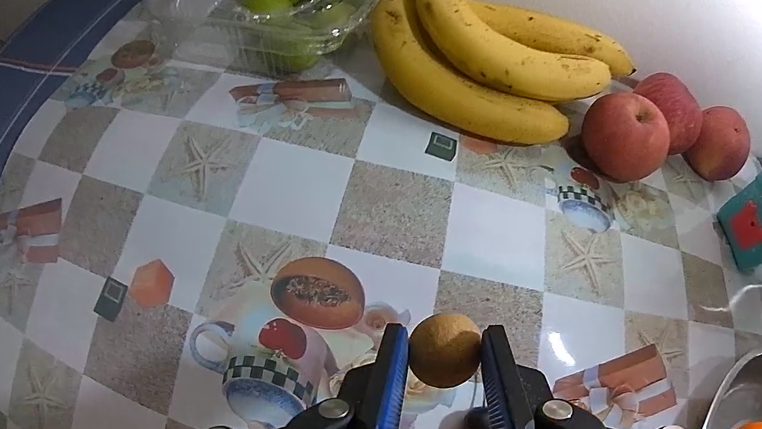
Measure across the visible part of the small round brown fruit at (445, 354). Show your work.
True span ~ 2.5 cm
Endpoints: (445, 313), (445, 388)
Span in pixels = 388 - 313 = 75 px
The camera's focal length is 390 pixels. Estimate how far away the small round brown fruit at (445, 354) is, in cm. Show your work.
Distance from the camera = focal length * true span / span in pixels = 390 * 2.5 / 75 = 13.0 cm
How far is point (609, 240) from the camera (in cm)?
27.0
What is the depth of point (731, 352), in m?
0.26
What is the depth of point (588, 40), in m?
0.28
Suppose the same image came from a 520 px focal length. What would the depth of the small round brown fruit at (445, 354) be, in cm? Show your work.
Distance from the camera = focal length * true span / span in pixels = 520 * 2.5 / 75 = 17.3 cm
